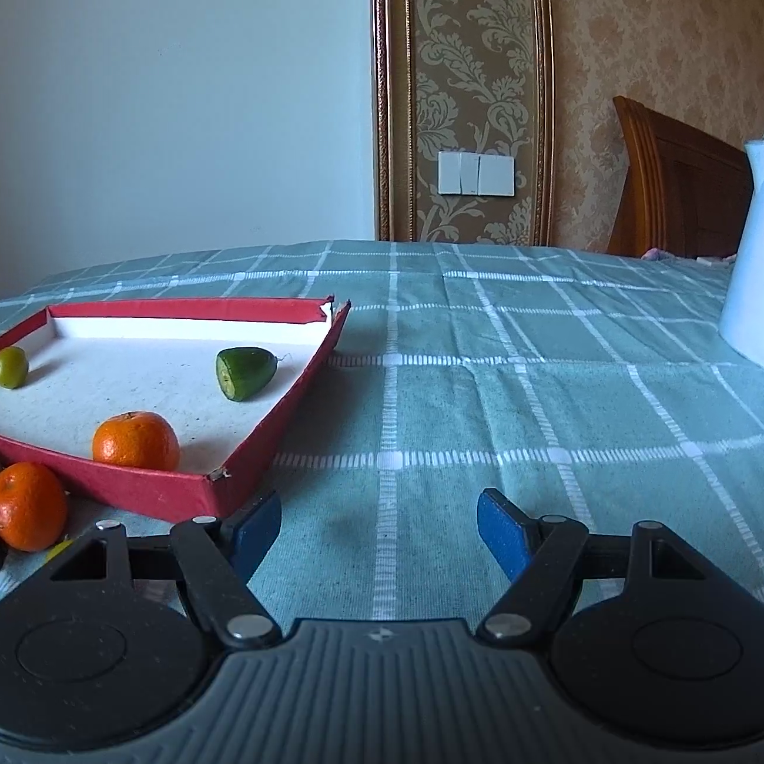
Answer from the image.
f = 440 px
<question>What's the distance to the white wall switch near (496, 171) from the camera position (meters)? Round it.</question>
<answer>Around 0.82 meters</answer>
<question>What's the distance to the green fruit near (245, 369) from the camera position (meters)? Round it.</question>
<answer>Around 0.25 meters</answer>
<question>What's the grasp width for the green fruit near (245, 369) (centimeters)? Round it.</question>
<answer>Around 4 centimeters</answer>
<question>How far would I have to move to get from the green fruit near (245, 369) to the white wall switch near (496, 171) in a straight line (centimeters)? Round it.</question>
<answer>Around 79 centimeters</answer>
